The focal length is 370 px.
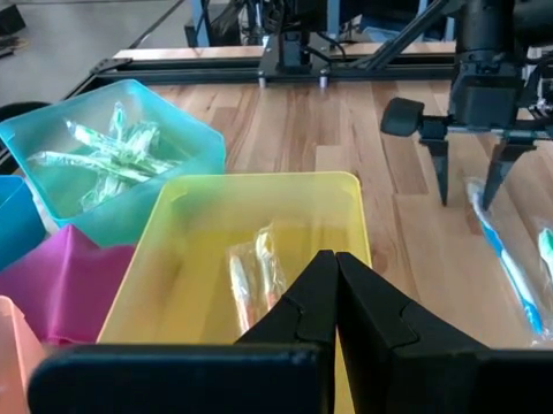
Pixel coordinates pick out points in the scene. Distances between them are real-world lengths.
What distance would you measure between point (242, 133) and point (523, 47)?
1.164 feet

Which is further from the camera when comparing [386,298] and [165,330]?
[165,330]

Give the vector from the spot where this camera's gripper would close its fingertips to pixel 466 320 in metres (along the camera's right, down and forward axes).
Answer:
(0.140, 0.074, 0.189)

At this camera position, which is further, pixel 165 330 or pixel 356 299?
pixel 165 330

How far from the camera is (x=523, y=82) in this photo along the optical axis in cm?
30.5

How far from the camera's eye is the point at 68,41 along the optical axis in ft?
12.079

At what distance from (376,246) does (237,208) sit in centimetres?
14.5

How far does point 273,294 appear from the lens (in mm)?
325

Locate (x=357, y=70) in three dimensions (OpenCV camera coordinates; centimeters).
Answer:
(14.0, -23.5, 63.5)

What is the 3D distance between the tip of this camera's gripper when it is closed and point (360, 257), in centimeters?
20.5

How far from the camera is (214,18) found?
1.781 m

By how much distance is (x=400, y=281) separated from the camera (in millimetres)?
333

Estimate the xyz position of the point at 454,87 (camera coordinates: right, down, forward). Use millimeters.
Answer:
(170, -114, 345)

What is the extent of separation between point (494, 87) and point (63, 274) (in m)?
0.387

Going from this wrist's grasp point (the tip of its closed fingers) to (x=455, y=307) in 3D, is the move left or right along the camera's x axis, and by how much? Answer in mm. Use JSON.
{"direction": "right", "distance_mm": 136}

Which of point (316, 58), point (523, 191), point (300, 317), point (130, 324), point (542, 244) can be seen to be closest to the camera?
point (300, 317)

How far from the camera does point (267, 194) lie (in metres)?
0.377

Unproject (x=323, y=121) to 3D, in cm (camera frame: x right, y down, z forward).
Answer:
(7.0, -12.8, 55.5)

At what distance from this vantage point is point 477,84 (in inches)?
12.23

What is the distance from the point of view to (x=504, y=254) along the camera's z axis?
338mm

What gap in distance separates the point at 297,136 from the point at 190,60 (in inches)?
13.22

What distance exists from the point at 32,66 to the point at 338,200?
3788 millimetres

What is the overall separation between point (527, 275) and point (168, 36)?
12.278 feet

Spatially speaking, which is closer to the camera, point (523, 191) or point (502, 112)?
point (502, 112)

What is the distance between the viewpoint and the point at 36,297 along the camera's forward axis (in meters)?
0.322

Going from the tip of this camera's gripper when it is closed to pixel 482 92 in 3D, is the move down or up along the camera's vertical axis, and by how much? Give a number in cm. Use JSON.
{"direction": "up", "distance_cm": 11.7}

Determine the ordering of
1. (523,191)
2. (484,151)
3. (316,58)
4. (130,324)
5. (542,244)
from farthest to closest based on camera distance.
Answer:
(316,58)
(484,151)
(523,191)
(542,244)
(130,324)
